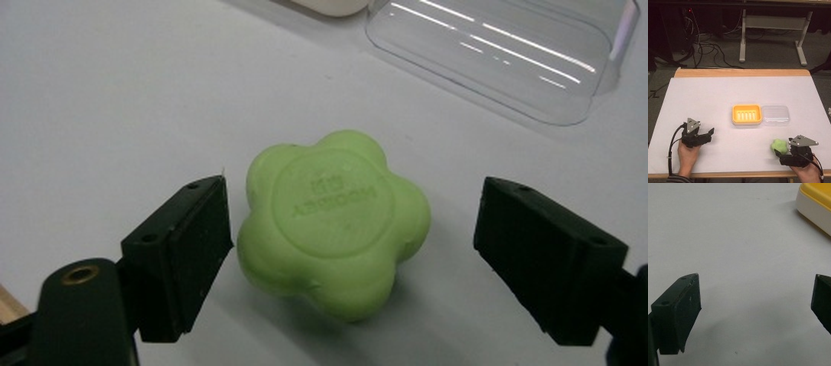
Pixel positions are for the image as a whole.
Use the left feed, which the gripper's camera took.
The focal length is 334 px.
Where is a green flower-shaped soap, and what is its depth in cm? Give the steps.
Pixel: (333, 229)
Edge pixels: (247, 185), (415, 252)
Size in pixels = √((415 − 247)² + (252 − 185)²) = 181 px
Physical size ≈ 6.1 cm
Depth = focal length × physical size / size in pixels = 334 × 6.1 / 181 = 11.3 cm
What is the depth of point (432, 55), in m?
0.187
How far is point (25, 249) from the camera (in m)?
0.131
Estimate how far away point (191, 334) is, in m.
0.118
